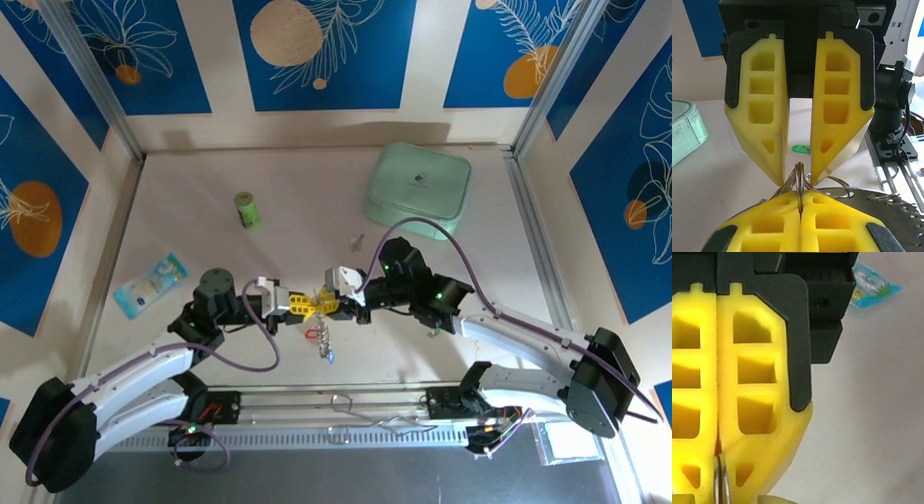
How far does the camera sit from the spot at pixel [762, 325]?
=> The depth is 111 mm.
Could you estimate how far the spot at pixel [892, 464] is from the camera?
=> Approximately 374 mm.
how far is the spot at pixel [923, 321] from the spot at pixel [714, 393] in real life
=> About 472 mm, straight-line.
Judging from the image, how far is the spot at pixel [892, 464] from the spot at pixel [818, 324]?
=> Looks like 248 mm.
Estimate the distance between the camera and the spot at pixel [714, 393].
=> Roughly 99 mm from the viewpoint.
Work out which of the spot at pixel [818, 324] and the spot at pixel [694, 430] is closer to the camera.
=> Looks like the spot at pixel [694, 430].
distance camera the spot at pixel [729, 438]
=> About 97 mm.
